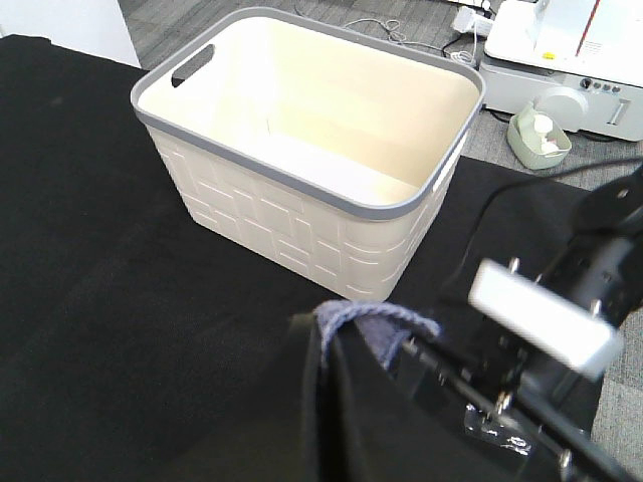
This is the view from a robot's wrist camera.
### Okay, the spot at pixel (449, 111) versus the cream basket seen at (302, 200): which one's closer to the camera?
The cream basket seen at (302, 200).

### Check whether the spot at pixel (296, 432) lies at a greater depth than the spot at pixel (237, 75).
No.

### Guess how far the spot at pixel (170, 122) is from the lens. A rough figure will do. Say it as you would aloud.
Fifty-five centimetres.

